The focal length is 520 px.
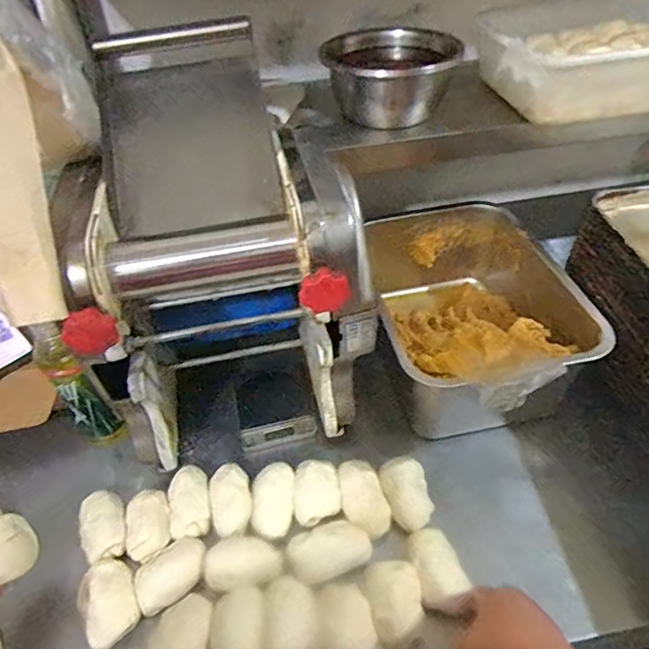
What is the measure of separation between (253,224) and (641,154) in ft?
3.378

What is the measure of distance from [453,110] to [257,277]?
54.4 centimetres

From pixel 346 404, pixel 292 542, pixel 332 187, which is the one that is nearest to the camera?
pixel 332 187

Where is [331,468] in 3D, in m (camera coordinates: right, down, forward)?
(0.008, 0.178, 0.648)

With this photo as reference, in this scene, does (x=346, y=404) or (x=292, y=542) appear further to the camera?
(x=346, y=404)

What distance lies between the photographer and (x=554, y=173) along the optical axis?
1145mm

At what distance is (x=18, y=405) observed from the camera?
2.407 ft

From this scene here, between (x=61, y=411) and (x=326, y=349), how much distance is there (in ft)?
1.237

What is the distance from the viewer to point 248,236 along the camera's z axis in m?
0.509

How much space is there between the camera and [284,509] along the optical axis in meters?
0.625

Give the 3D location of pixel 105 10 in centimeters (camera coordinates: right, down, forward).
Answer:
(-27.2, -39.1, 64.0)

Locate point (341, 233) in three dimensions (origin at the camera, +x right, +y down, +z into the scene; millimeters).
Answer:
(15, -83, 477)

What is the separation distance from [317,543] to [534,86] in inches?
24.45

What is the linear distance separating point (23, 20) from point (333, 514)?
630 mm

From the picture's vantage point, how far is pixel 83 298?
0.457 metres

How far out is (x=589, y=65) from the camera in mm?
641

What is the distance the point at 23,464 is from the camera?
687 mm

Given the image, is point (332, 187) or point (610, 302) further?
point (610, 302)

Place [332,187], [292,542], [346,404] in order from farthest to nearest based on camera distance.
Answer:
1. [346,404]
2. [292,542]
3. [332,187]

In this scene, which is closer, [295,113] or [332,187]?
[332,187]

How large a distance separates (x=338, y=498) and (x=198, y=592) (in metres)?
0.186

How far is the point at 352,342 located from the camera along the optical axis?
0.576 meters

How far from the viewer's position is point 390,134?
72.5 centimetres
